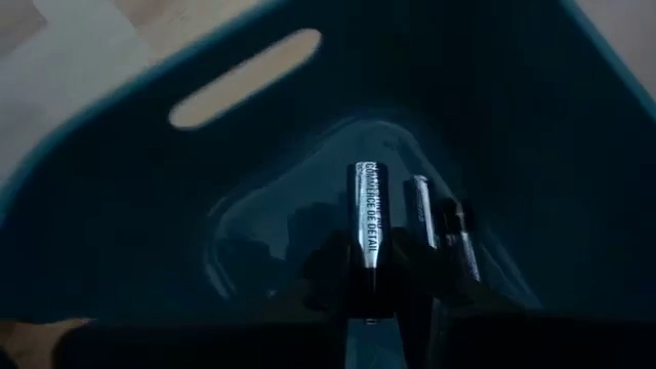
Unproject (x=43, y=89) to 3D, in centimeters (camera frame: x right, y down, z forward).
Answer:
(-13.2, -4.5, 15.2)

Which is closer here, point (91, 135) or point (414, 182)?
point (91, 135)

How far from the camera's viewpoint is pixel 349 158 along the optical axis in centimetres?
15.0

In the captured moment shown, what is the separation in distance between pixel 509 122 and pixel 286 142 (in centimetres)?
8.4

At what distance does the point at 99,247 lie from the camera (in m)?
0.087

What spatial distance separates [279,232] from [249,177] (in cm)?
2.7

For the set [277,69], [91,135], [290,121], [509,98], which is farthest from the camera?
[277,69]

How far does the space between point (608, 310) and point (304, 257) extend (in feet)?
0.368

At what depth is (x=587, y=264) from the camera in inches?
4.38

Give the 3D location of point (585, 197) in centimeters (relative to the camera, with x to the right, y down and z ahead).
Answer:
(7.5, 0.3, 9.7)

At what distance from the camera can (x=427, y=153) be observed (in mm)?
149

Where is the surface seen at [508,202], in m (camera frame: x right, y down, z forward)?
(0.070, 0.006, 0.129)

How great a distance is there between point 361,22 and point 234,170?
0.072 m

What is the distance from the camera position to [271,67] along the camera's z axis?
6.13 inches

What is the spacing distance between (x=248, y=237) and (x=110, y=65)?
104 mm

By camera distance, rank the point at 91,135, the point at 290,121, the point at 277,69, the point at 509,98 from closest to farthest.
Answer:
the point at 91,135, the point at 509,98, the point at 290,121, the point at 277,69

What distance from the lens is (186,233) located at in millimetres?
131

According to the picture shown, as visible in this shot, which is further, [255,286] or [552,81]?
[255,286]

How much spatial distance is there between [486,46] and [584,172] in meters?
0.046

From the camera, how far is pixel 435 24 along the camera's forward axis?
101 mm

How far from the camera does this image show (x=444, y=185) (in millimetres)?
148

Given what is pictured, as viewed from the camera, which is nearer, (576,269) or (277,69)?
(576,269)

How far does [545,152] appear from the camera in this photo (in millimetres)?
101
